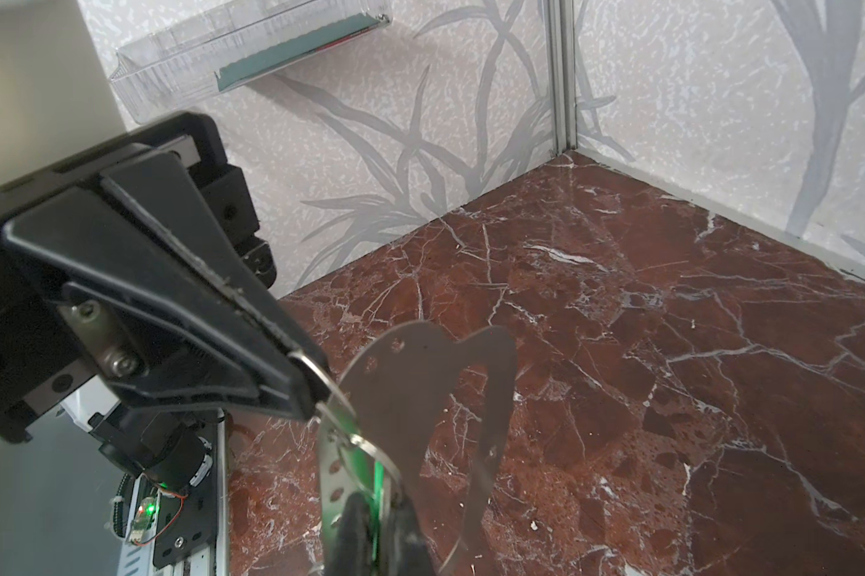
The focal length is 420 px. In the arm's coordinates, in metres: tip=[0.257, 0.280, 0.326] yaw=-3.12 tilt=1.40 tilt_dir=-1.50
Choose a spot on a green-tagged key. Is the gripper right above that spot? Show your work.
Green-tagged key: pixel (377, 475)
Going straight down, the gripper lands: below the picture
Error right in the picture ≈ 0.006 m
Error up in the picture ≈ 0.001 m
Picture right, in the arm's axes = (cos(yaw), sin(yaw)) = (cos(-3.12), sin(-3.12)) = (-1.000, -0.022)
Picture up, in the arm's axes = (-sin(yaw), cos(yaw)) = (0.022, -1.000)
Move = error right · picture right + error up · picture up = 0.006 · (-1.000, -0.022) + 0.001 · (0.022, -1.000) = (-0.006, -0.001) m
New position = tip + move = (0.257, 0.280) + (-0.006, -0.001) = (0.251, 0.279) m
Length of the move = √((-0.006)² + (-0.001)²) = 0.006 m
Lined up (within 0.02 m)? 0.006 < 0.02, so yes
